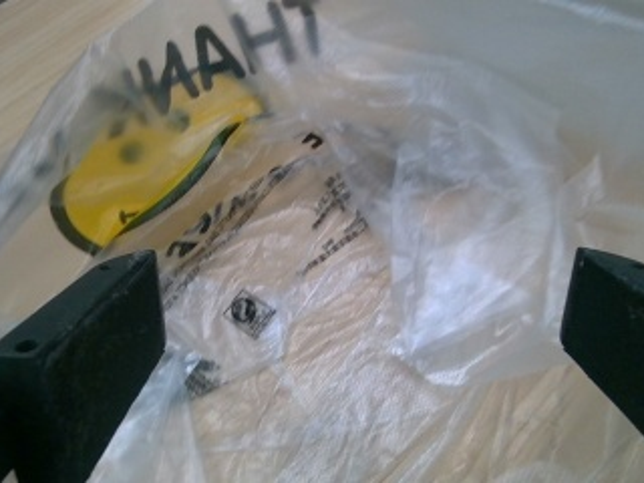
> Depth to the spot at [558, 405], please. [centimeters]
15.2 cm, roughly.
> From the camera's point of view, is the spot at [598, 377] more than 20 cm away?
no
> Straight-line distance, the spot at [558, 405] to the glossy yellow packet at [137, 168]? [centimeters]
approx 19.8 cm
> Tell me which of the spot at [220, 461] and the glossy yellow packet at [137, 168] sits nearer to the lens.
That's the spot at [220, 461].
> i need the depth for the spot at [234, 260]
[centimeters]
Estimated at 20.0 cm.
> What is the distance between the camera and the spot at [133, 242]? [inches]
Looks like 8.1 in.
